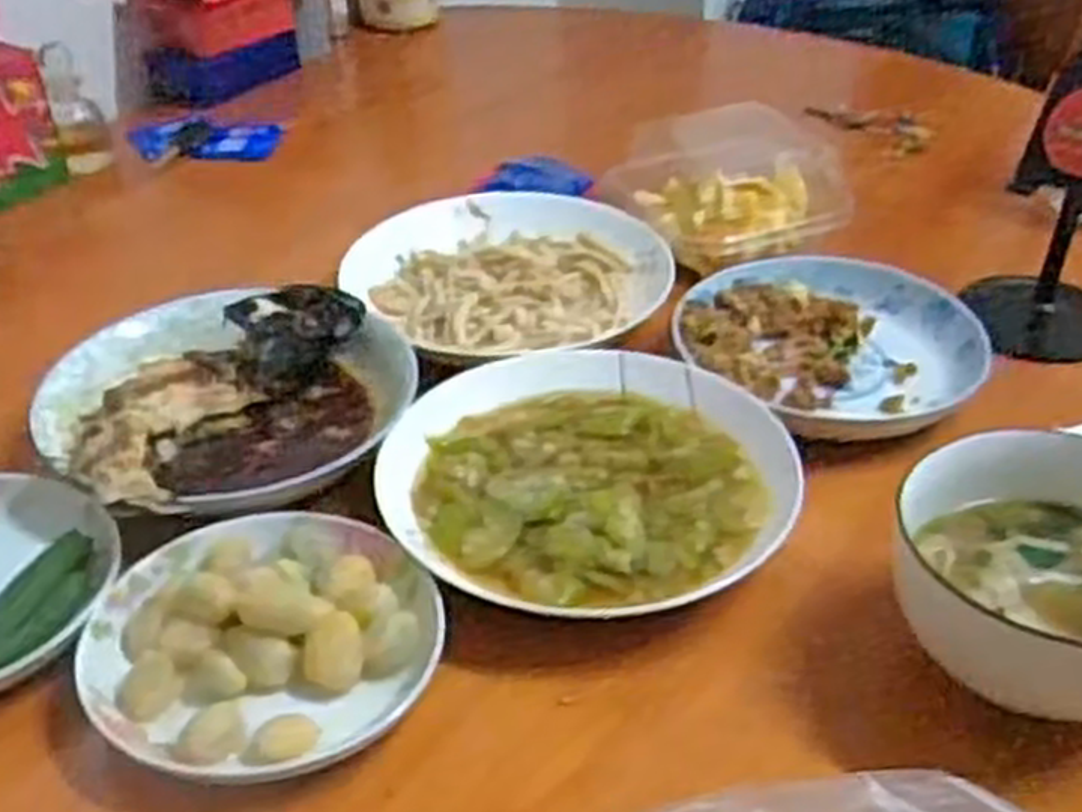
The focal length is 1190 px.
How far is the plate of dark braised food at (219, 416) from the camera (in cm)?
65.1
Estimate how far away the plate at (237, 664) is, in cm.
52.8
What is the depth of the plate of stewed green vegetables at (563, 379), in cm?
61.0
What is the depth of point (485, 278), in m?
0.754
